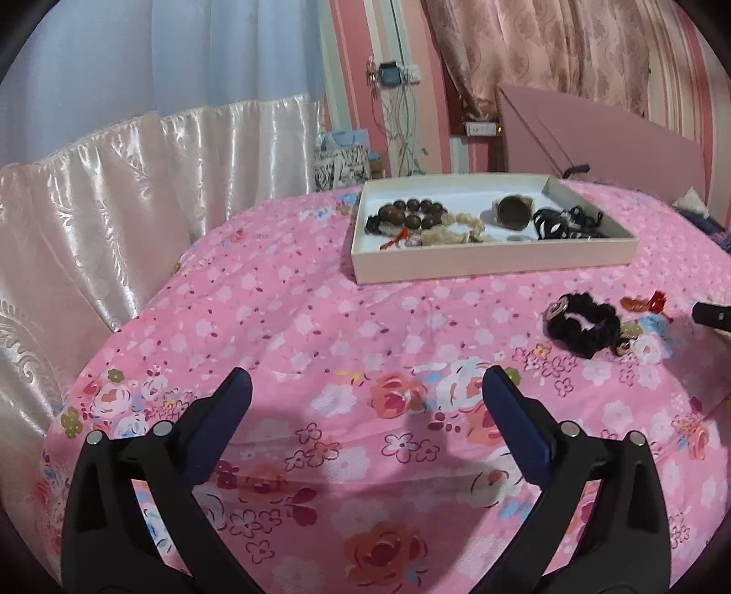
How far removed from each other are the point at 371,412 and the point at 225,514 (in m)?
0.108

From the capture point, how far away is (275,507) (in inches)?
4.32

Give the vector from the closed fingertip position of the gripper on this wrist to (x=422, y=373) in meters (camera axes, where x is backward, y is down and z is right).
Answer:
(-0.042, 0.017, 0.037)

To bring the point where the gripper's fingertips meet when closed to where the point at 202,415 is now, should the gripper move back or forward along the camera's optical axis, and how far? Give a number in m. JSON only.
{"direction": "back", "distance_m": 0.060}

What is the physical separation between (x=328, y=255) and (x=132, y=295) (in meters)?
0.297

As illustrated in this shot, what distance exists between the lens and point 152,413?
6.25 inches

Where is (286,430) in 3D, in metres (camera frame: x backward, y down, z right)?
(-0.150, 0.082, -0.047)

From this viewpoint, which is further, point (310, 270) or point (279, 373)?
point (310, 270)

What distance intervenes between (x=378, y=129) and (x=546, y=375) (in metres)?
1.263

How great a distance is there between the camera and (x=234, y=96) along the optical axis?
0.443 meters

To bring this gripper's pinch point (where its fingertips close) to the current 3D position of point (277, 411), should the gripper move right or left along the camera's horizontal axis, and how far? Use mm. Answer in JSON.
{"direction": "left", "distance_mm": 55}

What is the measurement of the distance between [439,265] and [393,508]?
0.194 meters

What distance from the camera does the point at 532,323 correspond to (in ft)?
0.619

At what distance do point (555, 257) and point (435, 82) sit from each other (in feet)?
3.824

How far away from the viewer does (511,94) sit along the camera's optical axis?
0.890 meters

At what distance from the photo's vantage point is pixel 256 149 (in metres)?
0.578

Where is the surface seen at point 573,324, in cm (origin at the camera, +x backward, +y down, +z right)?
(-15.9, 2.3, 14.7)

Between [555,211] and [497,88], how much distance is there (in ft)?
3.617

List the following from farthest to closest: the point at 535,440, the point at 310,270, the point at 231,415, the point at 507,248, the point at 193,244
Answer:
the point at 193,244 → the point at 310,270 → the point at 507,248 → the point at 231,415 → the point at 535,440

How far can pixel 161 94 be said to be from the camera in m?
0.262

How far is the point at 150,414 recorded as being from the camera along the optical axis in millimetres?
158

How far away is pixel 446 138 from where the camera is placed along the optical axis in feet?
3.684

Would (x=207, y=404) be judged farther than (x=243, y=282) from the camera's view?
No

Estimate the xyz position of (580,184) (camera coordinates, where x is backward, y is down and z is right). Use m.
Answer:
(-0.422, -0.220, 0.440)

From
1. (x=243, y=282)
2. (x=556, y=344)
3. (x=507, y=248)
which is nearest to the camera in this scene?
(x=556, y=344)

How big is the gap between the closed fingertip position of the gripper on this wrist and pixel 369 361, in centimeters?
5.9

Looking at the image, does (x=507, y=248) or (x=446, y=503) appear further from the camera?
(x=507, y=248)
